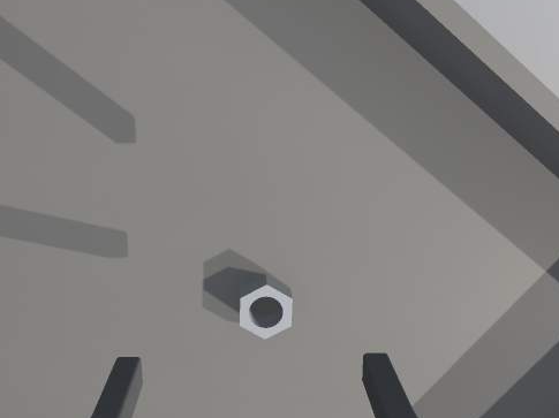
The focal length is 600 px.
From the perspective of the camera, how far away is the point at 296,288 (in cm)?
19.0

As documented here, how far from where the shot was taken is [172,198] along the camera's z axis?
0.591 feet

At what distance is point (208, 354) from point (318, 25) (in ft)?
0.35

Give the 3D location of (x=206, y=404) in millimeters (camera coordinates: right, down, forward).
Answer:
(-25, 67, 200)

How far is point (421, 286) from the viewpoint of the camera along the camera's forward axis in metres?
0.19

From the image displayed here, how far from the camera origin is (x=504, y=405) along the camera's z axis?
8.13 inches

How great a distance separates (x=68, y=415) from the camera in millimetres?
198

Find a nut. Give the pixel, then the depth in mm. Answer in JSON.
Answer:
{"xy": [266, 321], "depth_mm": 188}

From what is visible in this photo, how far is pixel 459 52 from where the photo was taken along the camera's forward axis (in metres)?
0.14

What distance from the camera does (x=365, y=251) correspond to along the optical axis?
0.19m

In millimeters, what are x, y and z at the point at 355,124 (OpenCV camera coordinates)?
(22, -25, 178)

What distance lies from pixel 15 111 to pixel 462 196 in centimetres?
13.5

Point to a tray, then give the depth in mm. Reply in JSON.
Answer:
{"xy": [216, 174], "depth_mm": 179}

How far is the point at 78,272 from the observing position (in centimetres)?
18.5

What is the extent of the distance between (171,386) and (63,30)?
0.12 meters
